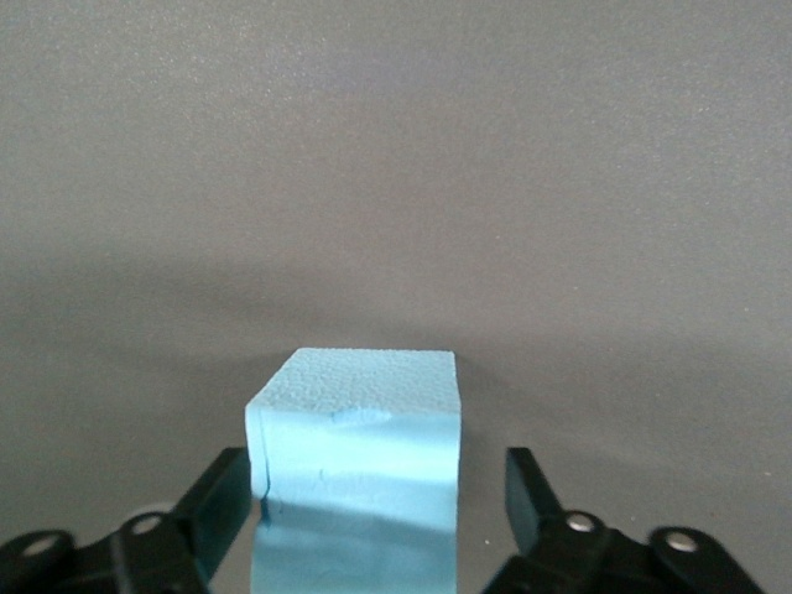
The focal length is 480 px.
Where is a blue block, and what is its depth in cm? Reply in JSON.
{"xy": [353, 427], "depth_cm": 12.2}
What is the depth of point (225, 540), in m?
0.135
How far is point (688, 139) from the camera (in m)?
0.160
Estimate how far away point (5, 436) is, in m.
0.187
